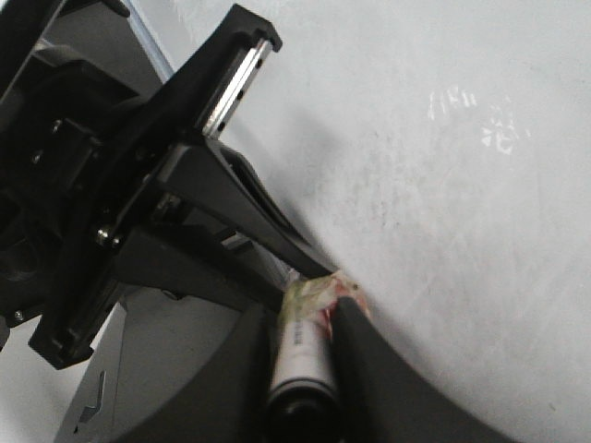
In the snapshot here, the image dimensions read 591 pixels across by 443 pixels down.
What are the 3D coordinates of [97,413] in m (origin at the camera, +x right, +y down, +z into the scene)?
(-0.196, 0.196, 0.443)

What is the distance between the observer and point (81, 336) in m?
0.190

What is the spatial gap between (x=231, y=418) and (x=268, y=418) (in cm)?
2.5

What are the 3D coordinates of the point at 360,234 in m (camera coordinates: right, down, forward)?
(0.034, 0.013, 0.251)

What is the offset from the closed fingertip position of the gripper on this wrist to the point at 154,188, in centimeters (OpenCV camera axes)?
(-5.5, -4.1, 5.4)

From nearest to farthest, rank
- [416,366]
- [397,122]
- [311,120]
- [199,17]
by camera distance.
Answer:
[416,366], [397,122], [311,120], [199,17]

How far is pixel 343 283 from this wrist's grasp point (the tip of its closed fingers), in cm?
4.9

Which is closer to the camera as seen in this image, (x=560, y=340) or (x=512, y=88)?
(x=560, y=340)

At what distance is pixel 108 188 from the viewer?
16.6 centimetres

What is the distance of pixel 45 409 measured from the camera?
40.7 cm

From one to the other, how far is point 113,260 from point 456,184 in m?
0.150

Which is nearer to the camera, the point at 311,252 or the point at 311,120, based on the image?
the point at 311,252

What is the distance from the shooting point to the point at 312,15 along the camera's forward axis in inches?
11.83

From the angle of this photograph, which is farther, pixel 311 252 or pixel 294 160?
pixel 294 160

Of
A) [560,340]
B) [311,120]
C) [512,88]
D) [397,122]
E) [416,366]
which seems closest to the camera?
[560,340]

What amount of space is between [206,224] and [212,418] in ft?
0.470

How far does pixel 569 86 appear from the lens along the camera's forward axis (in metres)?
0.173

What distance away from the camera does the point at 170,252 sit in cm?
16.5

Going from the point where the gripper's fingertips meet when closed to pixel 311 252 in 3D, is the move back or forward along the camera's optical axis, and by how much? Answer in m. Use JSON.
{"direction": "forward", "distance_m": 0.059}

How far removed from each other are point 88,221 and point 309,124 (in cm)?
16.5

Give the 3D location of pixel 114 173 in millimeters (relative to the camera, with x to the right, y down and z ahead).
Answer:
(-67, -14, 164)

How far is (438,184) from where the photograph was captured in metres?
0.215

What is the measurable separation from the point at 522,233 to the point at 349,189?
0.101 meters

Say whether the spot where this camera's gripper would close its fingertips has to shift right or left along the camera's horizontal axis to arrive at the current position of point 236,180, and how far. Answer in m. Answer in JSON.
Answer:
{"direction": "left", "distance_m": 0.024}

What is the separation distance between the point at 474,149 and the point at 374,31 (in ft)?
0.319

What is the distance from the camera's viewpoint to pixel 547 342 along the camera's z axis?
0.172m

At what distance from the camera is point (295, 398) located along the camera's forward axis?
0.287 feet
